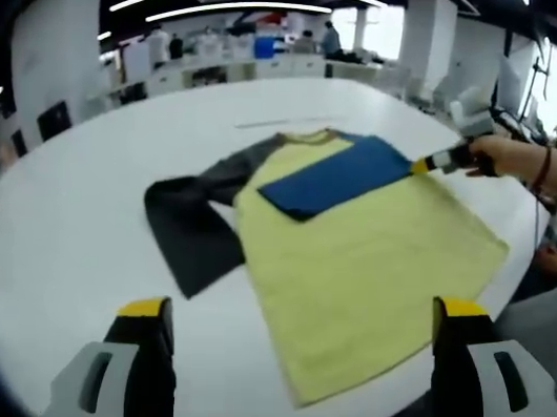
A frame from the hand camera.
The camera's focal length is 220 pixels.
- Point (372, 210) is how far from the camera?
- About 0.29 meters.
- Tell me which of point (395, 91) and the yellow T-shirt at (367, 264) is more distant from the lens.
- Point (395, 91).
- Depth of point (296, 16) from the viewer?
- About 4.04 meters.
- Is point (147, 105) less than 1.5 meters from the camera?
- Yes.
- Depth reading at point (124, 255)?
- About 0.24 meters.
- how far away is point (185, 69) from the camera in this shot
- About 1.77 meters.
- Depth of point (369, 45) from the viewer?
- About 3.94 meters.
